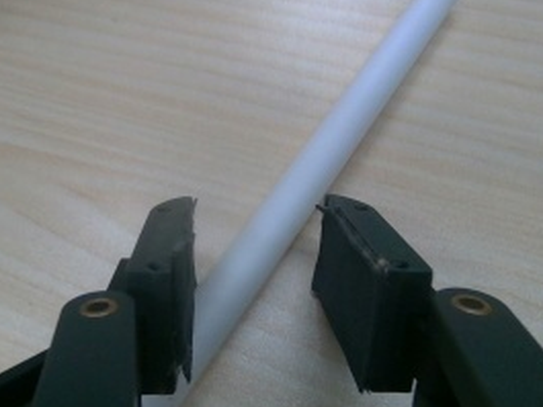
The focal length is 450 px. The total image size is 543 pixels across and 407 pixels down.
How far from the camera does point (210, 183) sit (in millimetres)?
126

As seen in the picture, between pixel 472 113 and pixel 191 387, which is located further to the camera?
pixel 472 113

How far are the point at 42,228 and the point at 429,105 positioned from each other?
12.0 centimetres

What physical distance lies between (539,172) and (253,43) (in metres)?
0.094

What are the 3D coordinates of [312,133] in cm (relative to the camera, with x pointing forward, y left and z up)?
(13.2, -1.1, 2.0)

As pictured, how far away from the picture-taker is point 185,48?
14.9cm

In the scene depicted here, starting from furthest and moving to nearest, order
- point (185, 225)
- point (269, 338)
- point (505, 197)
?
1. point (505, 197)
2. point (269, 338)
3. point (185, 225)

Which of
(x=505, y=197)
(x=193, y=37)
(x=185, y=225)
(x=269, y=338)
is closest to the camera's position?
(x=185, y=225)

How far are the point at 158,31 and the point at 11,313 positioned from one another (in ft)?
0.338

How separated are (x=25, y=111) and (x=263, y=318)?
0.099 metres

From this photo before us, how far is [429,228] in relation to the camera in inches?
4.89

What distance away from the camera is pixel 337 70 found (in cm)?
14.7

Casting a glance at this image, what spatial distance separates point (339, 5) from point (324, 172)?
0.239 feet

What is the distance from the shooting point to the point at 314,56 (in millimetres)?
149

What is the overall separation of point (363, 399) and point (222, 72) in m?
0.103

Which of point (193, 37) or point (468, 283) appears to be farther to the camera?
point (193, 37)

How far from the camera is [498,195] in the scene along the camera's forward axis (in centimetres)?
13.0

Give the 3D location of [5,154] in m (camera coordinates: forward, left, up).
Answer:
(0.127, 0.081, 0.015)

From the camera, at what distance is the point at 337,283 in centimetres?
8.6

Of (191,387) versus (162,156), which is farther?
(162,156)

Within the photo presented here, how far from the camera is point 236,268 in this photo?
0.109m

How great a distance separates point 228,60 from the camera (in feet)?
0.482

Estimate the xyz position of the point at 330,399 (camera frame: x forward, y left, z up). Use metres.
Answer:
(0.104, -0.013, -0.045)
